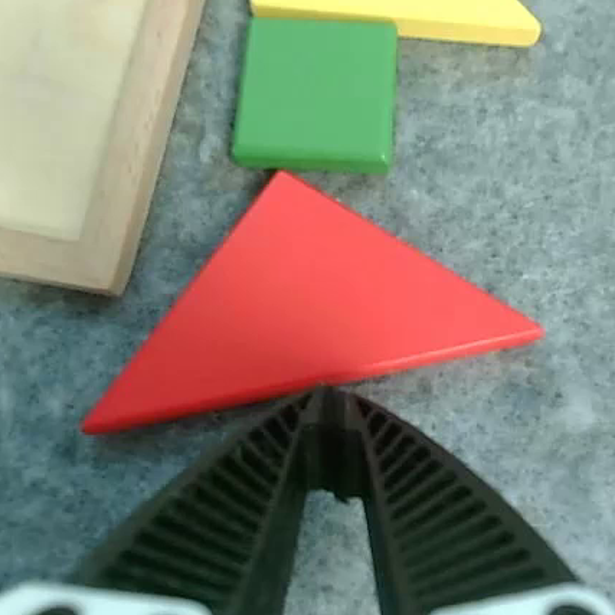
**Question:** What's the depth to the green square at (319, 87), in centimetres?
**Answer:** 14.3 cm

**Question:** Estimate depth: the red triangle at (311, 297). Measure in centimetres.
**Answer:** 13.2 cm

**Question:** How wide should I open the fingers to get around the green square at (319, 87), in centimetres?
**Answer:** 3.4 cm

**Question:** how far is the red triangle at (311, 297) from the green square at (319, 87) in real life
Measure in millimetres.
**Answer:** 47 mm

